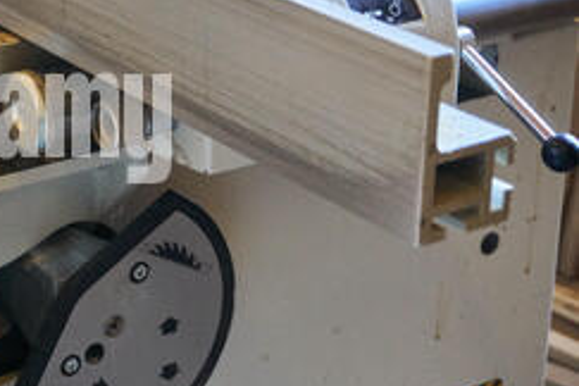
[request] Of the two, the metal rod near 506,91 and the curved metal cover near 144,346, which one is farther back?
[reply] The curved metal cover.
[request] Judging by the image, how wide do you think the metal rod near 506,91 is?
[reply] 1cm.
